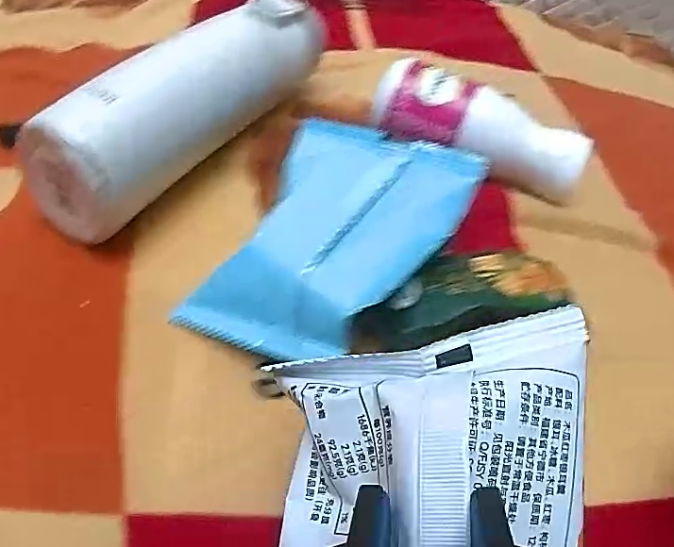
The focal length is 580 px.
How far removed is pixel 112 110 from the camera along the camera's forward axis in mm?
215

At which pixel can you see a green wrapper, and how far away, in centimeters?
[482,289], 21.8 centimeters

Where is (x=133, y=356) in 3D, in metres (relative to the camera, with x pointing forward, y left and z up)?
(0.210, 0.078, -0.029)

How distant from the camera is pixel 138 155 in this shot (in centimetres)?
22.2

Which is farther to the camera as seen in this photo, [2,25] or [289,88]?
[2,25]

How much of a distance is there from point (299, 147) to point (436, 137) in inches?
2.63

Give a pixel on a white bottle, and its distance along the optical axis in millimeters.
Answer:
(171,120), 235 millimeters

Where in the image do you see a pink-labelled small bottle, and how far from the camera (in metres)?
(482, 124), 0.271 metres

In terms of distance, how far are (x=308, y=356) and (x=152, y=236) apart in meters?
0.102

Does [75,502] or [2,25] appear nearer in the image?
[75,502]

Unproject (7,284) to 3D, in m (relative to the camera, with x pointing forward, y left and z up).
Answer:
(0.229, 0.147, 0.001)

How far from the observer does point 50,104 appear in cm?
31.9

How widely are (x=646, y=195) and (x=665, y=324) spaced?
105mm

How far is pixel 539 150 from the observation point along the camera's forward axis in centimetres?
27.0

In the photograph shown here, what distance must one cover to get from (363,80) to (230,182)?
12.9 centimetres

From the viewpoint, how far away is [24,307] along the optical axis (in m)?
0.221

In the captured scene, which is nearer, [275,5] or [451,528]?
[451,528]

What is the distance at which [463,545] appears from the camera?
107 mm

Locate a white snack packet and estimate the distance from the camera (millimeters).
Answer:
(434, 431), 121 millimeters

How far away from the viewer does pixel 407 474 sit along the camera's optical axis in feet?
0.382

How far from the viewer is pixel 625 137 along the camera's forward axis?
14.08 inches

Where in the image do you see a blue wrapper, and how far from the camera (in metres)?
(339, 232), 0.215 metres
